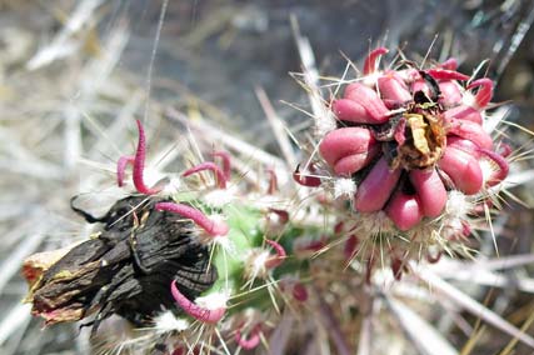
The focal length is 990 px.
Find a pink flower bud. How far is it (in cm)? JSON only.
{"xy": [348, 149], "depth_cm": 15.4}
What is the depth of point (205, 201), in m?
0.172
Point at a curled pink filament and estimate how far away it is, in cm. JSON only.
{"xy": [141, 164], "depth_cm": 16.4}
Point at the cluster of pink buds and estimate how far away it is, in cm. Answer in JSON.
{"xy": [412, 140], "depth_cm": 14.7}
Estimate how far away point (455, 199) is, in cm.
15.3
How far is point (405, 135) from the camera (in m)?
0.148
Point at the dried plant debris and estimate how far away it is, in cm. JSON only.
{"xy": [124, 266], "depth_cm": 16.0}
